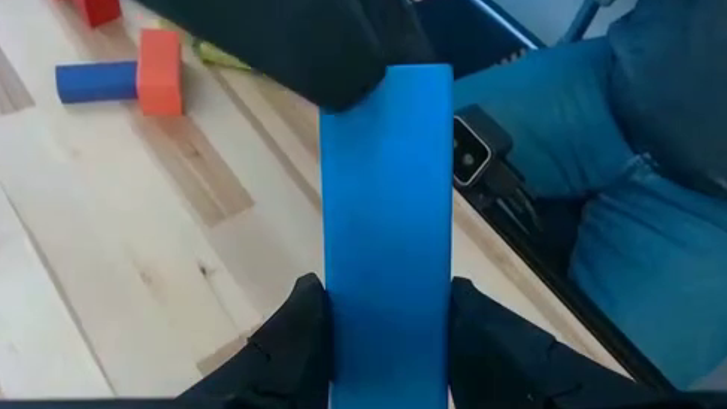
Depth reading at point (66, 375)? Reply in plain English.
That's 0.249 metres.

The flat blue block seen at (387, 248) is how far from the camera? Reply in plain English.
Depth: 0.091 metres.

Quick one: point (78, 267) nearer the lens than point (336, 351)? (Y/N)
N

